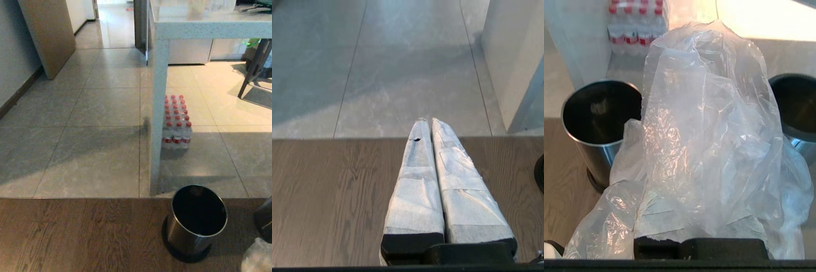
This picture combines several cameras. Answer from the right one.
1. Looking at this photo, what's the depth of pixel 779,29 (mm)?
Around 1282 mm.
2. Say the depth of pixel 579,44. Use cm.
Around 71.2 cm.
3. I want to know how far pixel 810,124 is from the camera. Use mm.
About 666 mm from the camera.
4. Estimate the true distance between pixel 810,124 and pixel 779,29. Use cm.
It's about 81.8 cm.
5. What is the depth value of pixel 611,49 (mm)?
Maybe 1073 mm.
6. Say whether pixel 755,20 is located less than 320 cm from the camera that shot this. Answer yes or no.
yes
